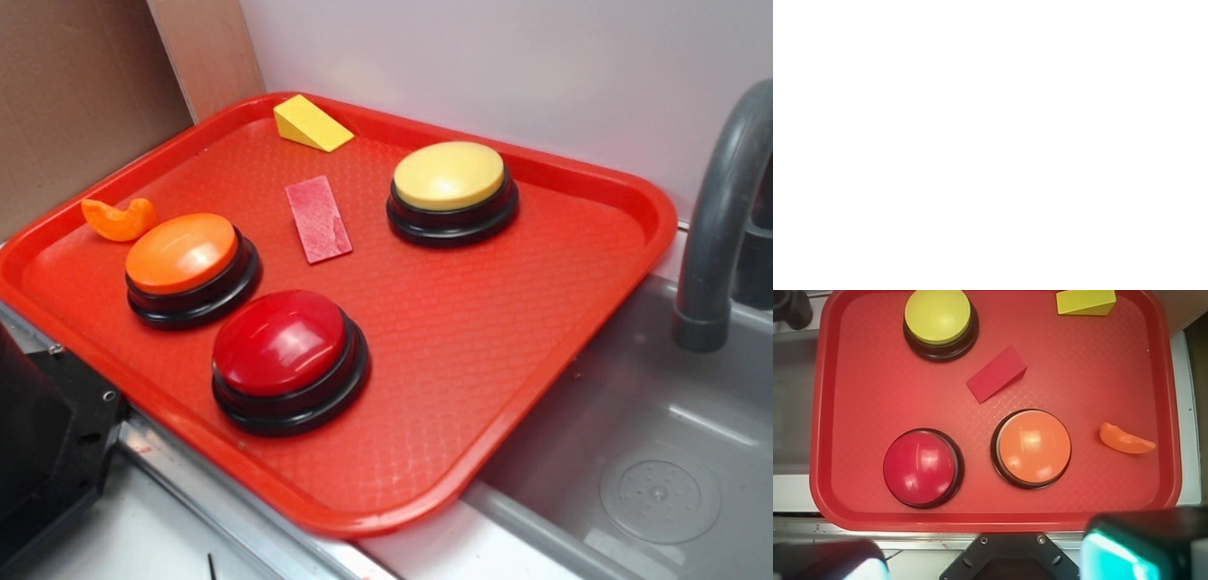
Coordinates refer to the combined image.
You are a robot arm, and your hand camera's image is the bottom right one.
Measure the width of the flat red rectangle at (996, 374) from the image. Reply in plain English.
Approximately 3.3 centimetres.
What's the end-to-end length of the flat red rectangle at (996, 374)? Reply in plain English.
Roughly 6.5 centimetres.
Across, is the red-domed button at (920, 467) bigger than 6 centimetres?
yep
Could a parallel gripper set to 20 centimetres close around the orange button at (1032, 447)?
yep
